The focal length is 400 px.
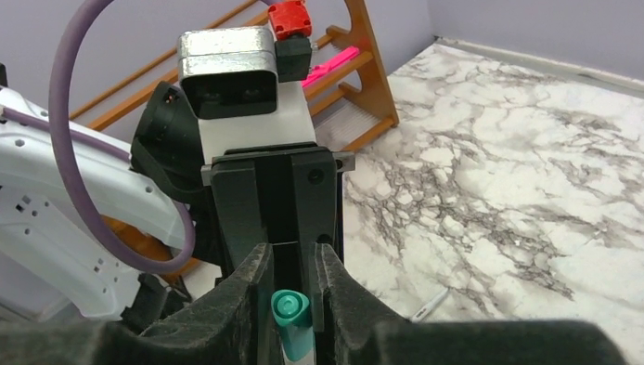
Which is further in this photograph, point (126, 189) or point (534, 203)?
point (534, 203)

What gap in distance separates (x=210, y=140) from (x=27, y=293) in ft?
2.362

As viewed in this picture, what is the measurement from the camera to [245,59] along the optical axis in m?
0.169

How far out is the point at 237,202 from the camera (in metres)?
0.187

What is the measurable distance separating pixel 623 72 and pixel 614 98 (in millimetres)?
64

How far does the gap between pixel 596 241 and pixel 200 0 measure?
665mm

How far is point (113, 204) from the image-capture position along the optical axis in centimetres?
31.2

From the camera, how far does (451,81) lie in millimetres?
784

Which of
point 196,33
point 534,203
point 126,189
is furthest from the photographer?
point 534,203

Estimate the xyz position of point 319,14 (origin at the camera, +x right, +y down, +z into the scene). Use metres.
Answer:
(-0.005, -0.321, 0.785)

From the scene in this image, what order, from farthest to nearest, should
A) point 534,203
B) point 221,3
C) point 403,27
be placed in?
point 403,27 > point 221,3 > point 534,203

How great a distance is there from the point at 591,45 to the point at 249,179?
69.6 centimetres

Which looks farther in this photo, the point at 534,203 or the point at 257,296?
the point at 534,203

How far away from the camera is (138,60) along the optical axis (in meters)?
0.657

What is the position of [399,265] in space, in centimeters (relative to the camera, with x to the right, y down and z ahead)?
(10.4, 11.2, 54.1)

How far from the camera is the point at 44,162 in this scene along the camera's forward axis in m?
0.287

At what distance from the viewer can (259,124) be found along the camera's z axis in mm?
203

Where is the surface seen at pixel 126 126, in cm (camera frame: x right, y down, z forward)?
(-33.7, -9.6, 68.5)

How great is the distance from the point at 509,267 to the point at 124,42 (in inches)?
25.47

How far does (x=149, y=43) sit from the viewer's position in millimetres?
654

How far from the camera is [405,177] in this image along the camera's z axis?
0.649 m

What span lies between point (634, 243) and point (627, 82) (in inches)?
11.88

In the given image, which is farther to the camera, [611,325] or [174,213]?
[611,325]
